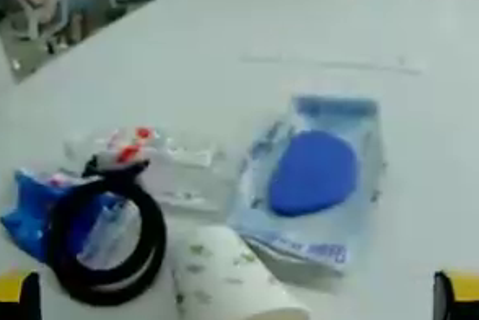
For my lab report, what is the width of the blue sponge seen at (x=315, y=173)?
Around 0.073 m across.

